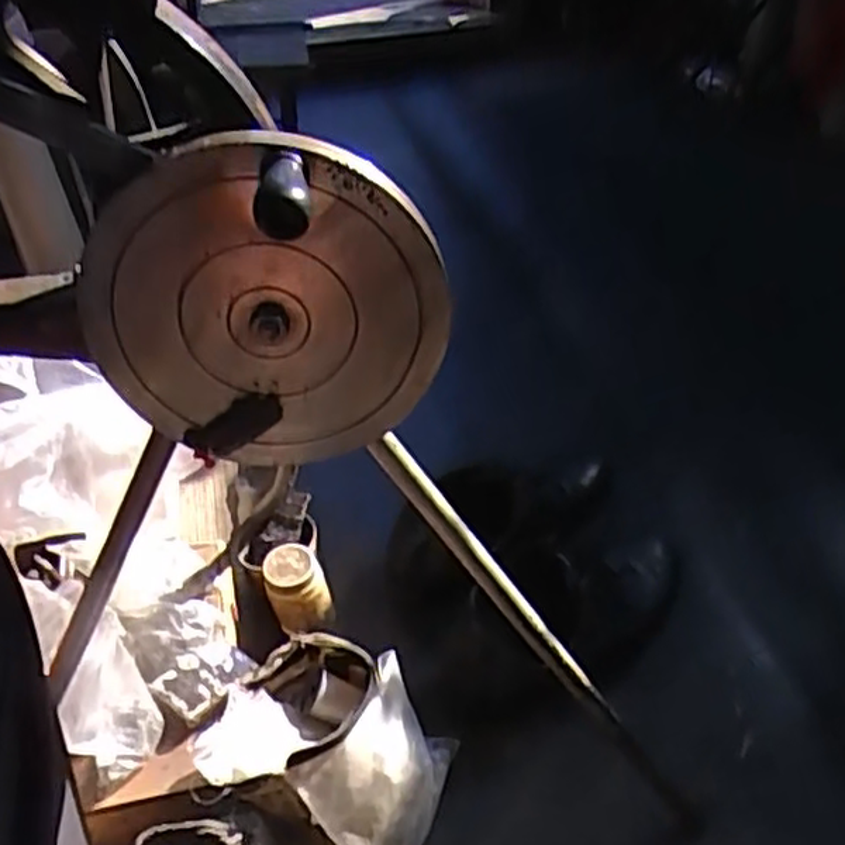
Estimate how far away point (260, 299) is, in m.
0.393
